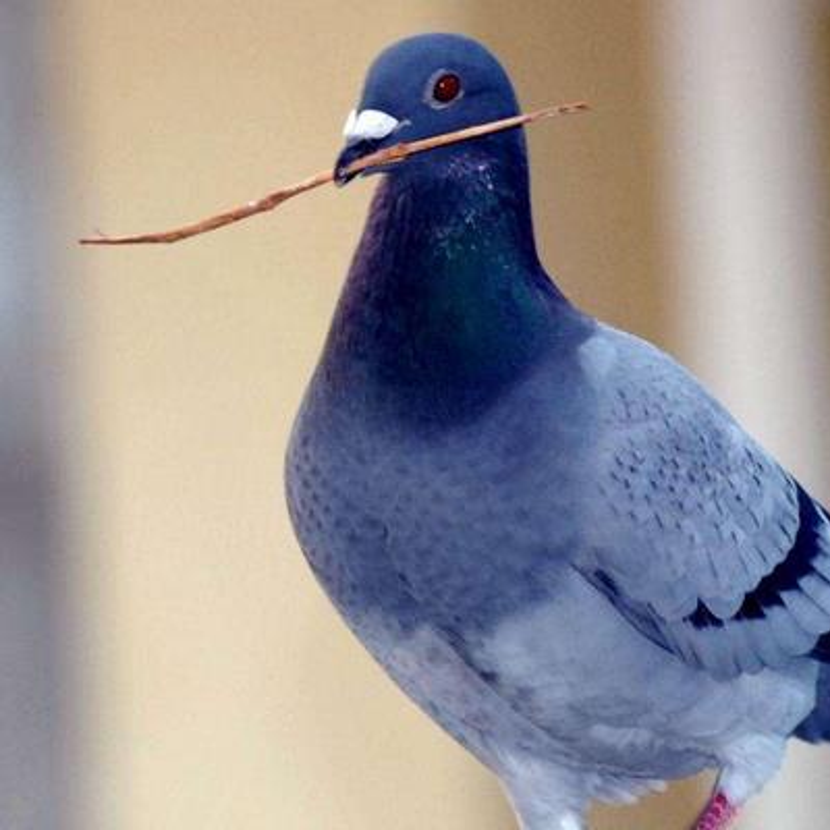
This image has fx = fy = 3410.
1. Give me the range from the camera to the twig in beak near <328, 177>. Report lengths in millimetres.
991 mm.
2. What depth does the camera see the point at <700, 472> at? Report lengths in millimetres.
1146 mm.
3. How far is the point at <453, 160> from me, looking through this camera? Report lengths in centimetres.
103.7 cm.
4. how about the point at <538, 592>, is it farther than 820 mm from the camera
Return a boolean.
True
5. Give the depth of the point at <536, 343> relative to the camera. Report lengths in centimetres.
109.3 cm.
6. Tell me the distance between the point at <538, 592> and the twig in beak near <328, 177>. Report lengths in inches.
6.6 in.
